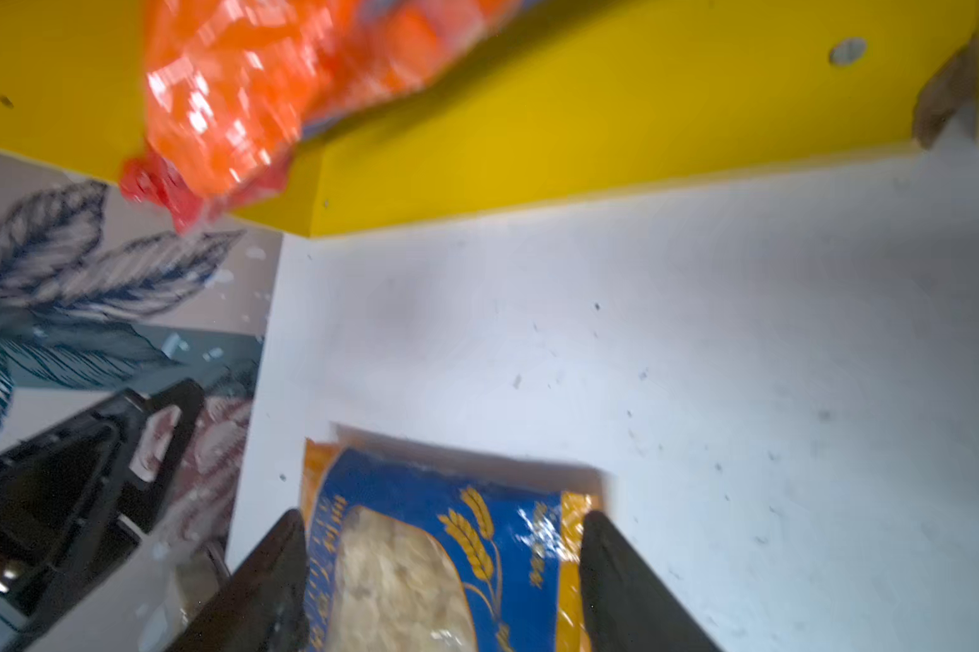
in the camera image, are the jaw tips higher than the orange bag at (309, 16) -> No
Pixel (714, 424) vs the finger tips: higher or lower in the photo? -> Higher
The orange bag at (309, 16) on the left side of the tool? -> Yes
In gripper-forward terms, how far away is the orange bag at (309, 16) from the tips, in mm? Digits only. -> 97
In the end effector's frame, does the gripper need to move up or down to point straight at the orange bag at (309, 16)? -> up
